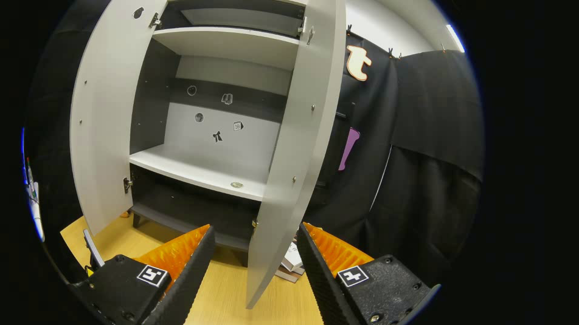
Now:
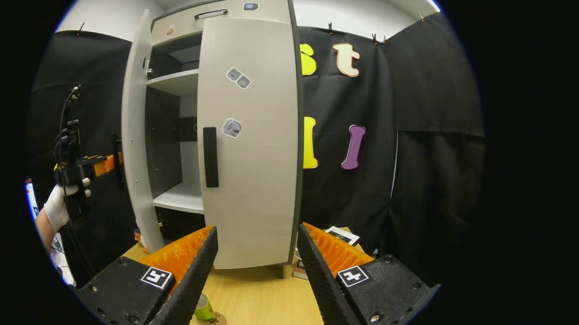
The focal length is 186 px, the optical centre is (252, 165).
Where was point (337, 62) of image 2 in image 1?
[348, 63]
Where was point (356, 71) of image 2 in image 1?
[364, 76]
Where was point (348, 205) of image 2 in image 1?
[325, 206]
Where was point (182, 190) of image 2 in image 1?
[163, 152]
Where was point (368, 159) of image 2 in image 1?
[356, 165]
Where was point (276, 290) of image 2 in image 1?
[232, 280]
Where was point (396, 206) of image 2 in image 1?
[372, 218]
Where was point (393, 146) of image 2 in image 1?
[384, 158]
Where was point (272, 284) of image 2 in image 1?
[229, 273]
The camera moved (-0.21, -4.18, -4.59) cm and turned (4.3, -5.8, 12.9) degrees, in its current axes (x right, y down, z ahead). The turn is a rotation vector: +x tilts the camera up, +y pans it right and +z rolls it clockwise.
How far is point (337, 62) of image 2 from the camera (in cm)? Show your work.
In image 1: (348, 63)
Lens distortion: too large to triangulate
Depth by eye: about 80.5 cm
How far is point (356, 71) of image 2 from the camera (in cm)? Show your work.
In image 1: (364, 76)
Lens distortion: too large to triangulate
Depth by eye: about 80.2 cm
